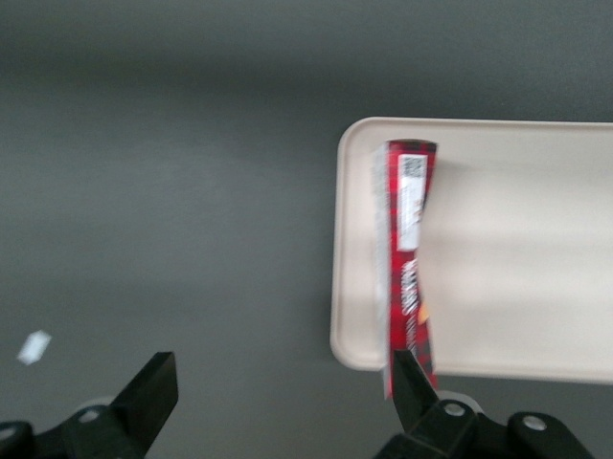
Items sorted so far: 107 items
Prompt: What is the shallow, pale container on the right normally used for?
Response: It is normally used for holding or carrying items.

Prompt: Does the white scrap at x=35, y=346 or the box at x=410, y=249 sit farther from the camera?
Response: the white scrap

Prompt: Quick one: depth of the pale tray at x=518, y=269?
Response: 0.388 m

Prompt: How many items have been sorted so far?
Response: So far, 107 items have been sorted.

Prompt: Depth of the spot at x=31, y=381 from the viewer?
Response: 0.450 m

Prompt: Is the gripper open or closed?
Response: It is open

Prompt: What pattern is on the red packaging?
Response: A red and black plaid

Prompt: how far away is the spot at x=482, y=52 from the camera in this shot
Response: 0.363 m

